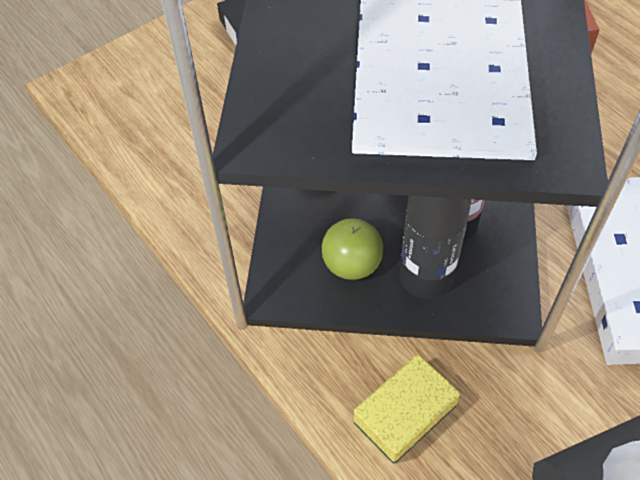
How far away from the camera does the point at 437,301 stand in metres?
0.87

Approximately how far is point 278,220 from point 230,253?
19.1 cm

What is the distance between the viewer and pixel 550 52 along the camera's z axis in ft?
2.37

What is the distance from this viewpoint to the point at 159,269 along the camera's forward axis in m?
1.68

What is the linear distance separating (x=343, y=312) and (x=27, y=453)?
2.869 ft

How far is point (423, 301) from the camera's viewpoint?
0.87 m

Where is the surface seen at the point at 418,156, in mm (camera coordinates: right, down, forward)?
(81, -68, 659)

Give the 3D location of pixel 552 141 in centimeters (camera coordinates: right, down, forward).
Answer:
(19.2, -8.1, 66.5)

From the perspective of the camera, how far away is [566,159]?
654mm

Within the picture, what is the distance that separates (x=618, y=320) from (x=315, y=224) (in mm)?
343

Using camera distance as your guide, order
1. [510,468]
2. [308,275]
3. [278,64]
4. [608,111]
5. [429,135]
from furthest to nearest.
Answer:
[608,111] → [308,275] → [510,468] → [278,64] → [429,135]

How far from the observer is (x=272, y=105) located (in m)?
0.69

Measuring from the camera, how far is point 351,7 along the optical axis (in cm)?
76.2

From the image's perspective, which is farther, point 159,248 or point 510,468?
point 159,248

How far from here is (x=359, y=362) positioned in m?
0.85

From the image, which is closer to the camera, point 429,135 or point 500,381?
point 429,135

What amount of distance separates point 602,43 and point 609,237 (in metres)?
0.35
